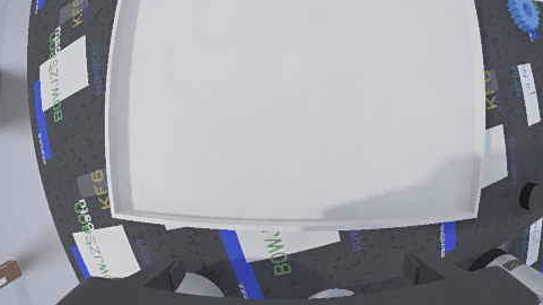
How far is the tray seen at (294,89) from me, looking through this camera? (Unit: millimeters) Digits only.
156
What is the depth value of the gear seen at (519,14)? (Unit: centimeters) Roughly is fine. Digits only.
13
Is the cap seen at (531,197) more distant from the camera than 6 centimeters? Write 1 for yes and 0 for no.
1
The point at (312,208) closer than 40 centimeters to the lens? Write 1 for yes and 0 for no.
1
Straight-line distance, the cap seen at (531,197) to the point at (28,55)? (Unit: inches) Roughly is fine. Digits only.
20
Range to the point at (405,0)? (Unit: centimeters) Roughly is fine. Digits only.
14
